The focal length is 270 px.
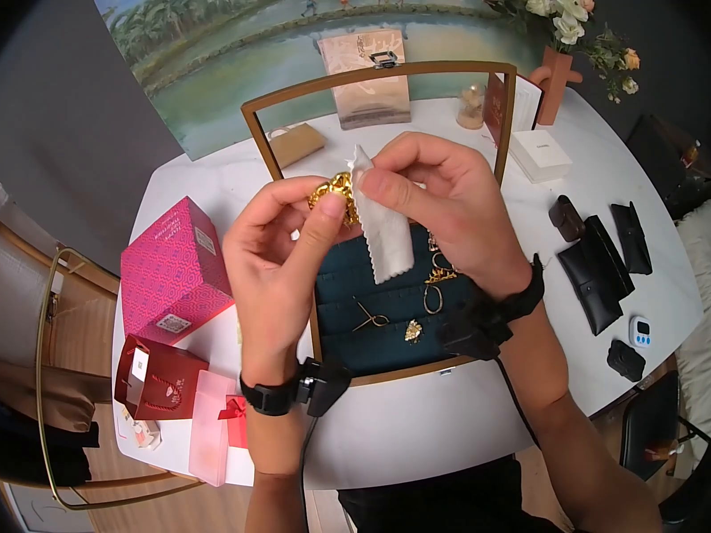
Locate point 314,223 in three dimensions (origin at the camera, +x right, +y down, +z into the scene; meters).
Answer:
(-0.023, -0.025, 0.154)

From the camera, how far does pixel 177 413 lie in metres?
0.346

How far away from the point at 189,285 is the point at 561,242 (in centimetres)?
65.4

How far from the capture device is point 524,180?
0.479 m

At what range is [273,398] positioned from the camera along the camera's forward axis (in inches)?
8.02

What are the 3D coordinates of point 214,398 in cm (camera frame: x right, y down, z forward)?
(-23.9, 22.2, 38.0)

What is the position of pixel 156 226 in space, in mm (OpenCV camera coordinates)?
(-409, -85, 449)

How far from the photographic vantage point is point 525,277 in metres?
0.169

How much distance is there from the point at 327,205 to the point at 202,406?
1.414 ft

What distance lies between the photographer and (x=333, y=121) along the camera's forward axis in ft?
2.059

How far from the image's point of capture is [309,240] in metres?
0.151

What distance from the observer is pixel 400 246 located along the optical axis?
189mm

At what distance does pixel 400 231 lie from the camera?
0.184 m

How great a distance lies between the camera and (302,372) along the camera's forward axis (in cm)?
23.0
